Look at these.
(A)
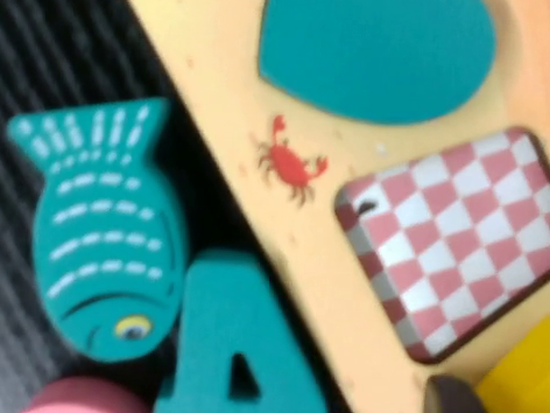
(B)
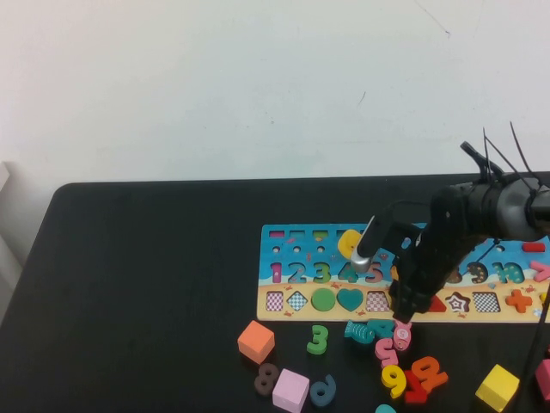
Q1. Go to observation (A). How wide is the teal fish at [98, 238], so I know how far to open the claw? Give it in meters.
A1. 0.02m.

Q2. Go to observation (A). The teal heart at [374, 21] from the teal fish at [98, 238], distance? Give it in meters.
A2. 0.05m.

